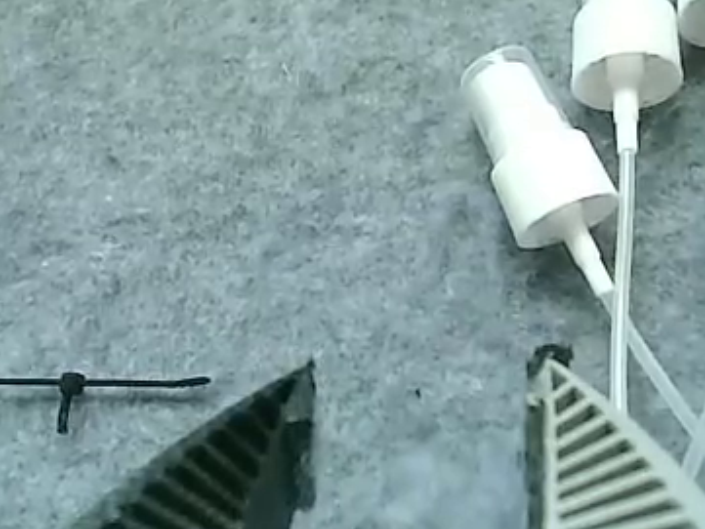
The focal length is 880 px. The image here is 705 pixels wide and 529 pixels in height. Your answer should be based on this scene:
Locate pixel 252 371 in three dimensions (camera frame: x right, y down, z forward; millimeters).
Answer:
(-23, 25, 202)

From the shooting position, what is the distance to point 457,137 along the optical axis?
8.22 inches

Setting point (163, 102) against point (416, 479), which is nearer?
point (416, 479)

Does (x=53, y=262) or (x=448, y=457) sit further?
(x=53, y=262)

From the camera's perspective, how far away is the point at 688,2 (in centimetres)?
19.0

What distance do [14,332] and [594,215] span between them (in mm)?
142

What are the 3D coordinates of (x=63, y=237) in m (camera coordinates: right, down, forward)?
(-0.074, -0.007, 0.225)

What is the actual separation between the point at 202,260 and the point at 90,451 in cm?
5.2

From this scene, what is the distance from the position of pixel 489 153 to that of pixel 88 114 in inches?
4.24

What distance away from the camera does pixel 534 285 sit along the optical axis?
19.3 centimetres

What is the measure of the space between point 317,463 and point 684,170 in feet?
0.336

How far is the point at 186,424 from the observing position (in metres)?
0.202

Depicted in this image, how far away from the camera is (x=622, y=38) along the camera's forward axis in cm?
18.6

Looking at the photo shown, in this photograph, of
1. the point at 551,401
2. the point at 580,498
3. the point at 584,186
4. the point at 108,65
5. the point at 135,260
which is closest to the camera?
the point at 580,498

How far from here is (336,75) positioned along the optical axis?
222mm

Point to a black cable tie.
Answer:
[8,383]

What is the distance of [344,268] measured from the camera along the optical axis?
20.5 centimetres

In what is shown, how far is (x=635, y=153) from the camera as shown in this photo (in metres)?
0.198
